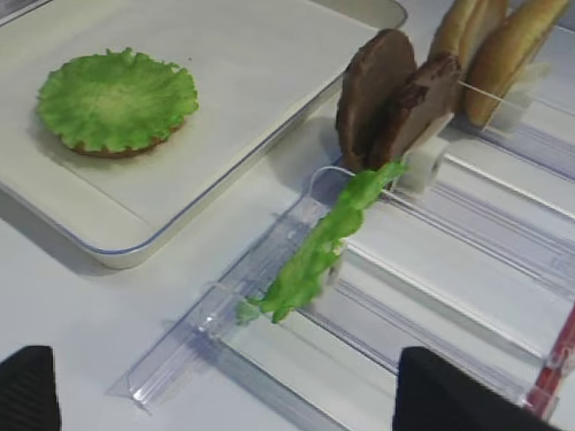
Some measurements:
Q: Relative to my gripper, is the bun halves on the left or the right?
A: right
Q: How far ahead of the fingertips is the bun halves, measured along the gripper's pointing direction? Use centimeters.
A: 29.6 cm
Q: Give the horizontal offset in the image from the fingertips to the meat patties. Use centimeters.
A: right: 9.7 cm
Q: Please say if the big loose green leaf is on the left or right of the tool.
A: right
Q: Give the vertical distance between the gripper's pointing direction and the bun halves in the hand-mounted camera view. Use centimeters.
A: up: 6.5 cm
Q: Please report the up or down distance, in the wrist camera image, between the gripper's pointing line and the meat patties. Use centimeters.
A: up: 3.5 cm
